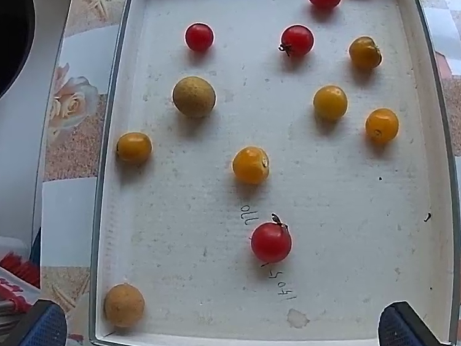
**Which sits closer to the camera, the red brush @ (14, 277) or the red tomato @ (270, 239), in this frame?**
The red tomato.

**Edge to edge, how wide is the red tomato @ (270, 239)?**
About 2.3 centimeters.

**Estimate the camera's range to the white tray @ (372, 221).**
About 22.1 centimeters.

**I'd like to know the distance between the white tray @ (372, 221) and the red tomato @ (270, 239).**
About 6.8 centimeters.

